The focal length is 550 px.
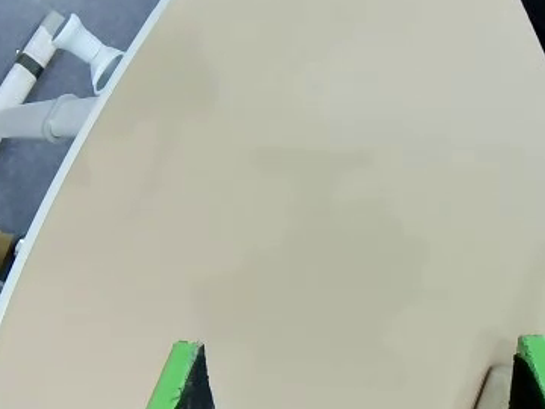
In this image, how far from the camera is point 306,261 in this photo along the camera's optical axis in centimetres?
35.9

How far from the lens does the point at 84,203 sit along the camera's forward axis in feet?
0.830

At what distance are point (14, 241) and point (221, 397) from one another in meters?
0.706

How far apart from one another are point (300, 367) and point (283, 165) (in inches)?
5.45

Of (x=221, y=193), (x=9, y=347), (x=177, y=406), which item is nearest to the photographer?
(x=177, y=406)

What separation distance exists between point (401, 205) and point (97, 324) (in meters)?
0.256

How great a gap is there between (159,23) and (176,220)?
0.102 meters

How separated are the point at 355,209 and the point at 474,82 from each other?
0.652 ft

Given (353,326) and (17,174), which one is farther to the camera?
(17,174)

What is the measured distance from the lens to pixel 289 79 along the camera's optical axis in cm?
32.9

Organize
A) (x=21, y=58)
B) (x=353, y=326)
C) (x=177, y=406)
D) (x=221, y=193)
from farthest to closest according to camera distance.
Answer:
(x=21, y=58)
(x=353, y=326)
(x=221, y=193)
(x=177, y=406)

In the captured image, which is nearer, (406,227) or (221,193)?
(221,193)

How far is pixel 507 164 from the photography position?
0.549 metres

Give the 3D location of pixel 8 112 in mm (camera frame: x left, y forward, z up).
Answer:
(465, 879, 156)

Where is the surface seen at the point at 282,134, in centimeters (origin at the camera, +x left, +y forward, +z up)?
(-0.5, 33.1, 4.2)

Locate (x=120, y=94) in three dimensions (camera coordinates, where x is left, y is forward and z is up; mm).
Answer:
(75, 259, 53)

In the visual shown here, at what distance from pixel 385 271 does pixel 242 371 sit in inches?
5.84

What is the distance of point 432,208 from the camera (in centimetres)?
45.5

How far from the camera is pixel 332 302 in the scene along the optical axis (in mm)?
381

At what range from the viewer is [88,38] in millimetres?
979

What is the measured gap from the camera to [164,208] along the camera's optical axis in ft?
0.929

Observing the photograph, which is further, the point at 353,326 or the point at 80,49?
the point at 80,49

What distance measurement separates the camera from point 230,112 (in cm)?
30.3
